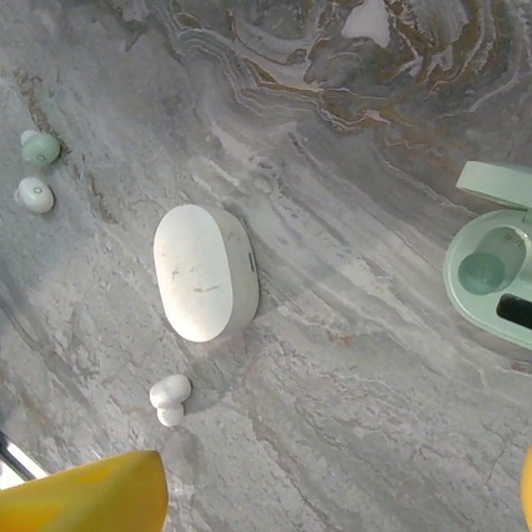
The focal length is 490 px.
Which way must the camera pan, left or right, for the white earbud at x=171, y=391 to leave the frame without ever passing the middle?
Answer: right
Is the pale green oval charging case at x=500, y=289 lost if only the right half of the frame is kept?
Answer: no
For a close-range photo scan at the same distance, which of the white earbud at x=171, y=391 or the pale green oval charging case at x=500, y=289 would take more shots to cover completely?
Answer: the pale green oval charging case
